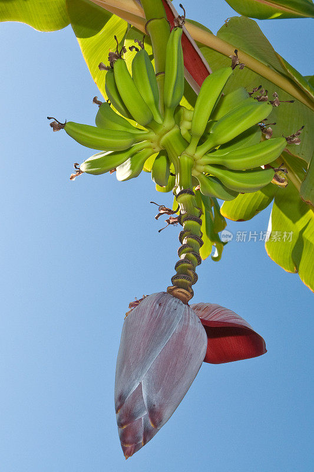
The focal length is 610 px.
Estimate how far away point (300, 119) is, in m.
1.24
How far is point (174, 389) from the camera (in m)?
0.77
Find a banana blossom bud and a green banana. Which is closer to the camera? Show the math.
Banana blossom bud: pixel (155, 366), depth ≈ 76.4 cm
Green banana: pixel (173, 74), depth ≈ 98.1 cm
Compare the depths: 76.4 < 98.1
Closer to the camera: banana blossom bud
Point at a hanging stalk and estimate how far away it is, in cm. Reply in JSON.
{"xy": [185, 220], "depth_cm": 88.9}
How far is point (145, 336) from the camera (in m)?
0.78
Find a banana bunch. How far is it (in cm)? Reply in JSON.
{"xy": [178, 128], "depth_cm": 97.3}
